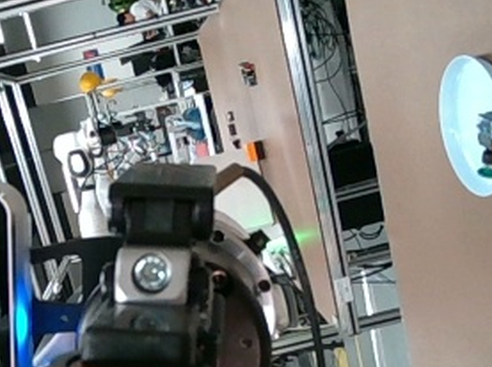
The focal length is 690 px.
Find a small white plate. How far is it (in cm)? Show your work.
Location: (475, 87)
Edges: (469, 56), (489, 196)
Span in pixels = sqrt((489 - 469)^2 + (196 - 56)^2) = 141 px
Real span: about 17.9 cm
Distance = focal length * real span / span in pixels = 690 * 17.9 / 141 = 87.6 cm
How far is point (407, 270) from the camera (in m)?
1.339
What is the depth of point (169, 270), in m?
0.222
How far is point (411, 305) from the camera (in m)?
1.366
